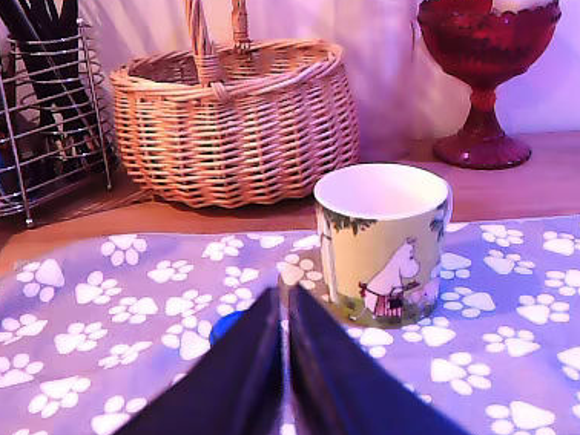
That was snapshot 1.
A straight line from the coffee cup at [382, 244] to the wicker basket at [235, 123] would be 20.4 cm long.
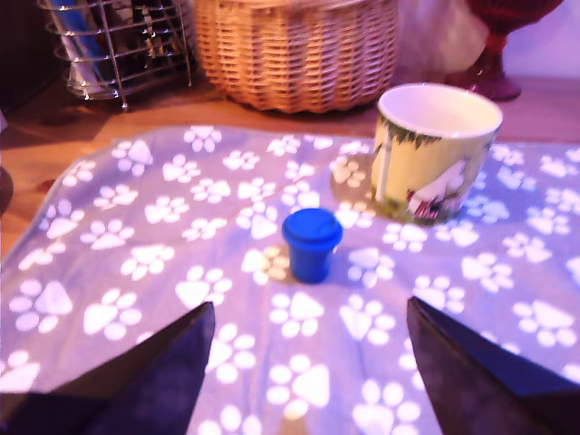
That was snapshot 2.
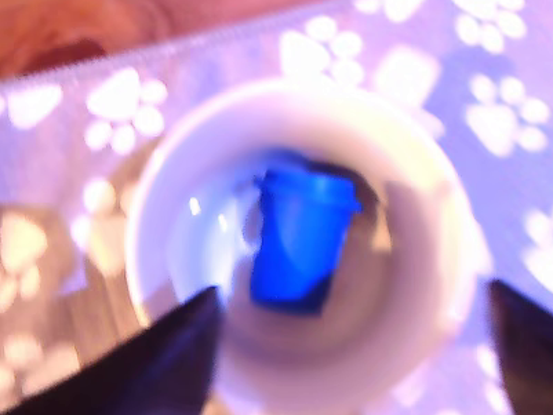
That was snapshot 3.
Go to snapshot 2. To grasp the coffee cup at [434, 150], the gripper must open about 7.6 cm.
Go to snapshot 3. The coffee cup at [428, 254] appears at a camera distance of 16.2 cm.
